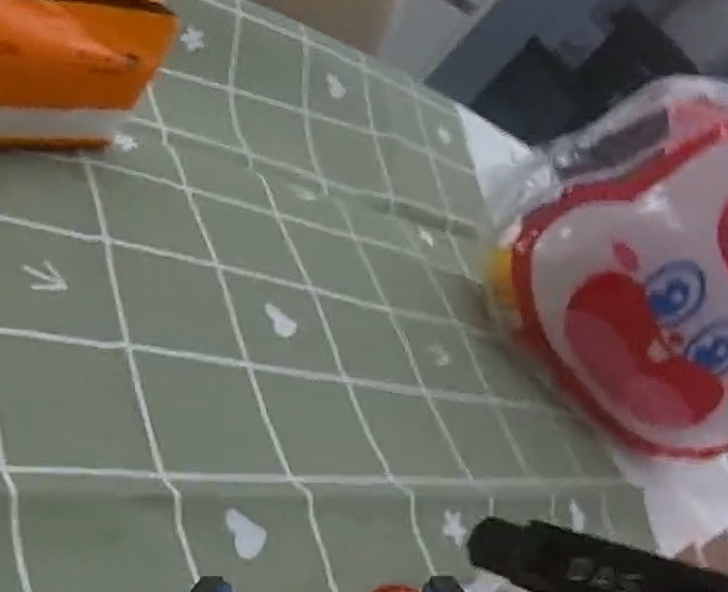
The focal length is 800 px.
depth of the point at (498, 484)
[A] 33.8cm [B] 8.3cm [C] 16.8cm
[A]
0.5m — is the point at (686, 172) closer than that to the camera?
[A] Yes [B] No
[A]
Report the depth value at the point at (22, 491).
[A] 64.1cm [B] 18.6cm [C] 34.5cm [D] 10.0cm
[B]
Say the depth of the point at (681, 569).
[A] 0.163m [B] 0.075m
[A]
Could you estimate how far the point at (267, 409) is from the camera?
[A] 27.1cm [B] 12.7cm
[A]
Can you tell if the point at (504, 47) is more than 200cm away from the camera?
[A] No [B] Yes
[B]
